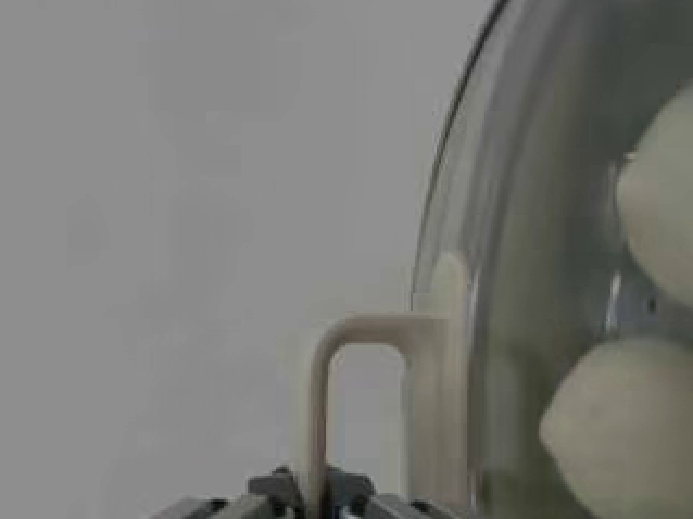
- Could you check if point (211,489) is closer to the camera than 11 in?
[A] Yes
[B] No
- [B] No
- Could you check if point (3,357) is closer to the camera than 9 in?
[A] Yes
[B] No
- [B] No
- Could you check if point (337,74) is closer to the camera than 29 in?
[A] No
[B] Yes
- [B] Yes
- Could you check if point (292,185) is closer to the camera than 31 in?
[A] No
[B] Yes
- [B] Yes
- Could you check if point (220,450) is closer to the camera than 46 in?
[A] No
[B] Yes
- [B] Yes
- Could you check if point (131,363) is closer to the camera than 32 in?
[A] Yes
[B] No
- [A] Yes
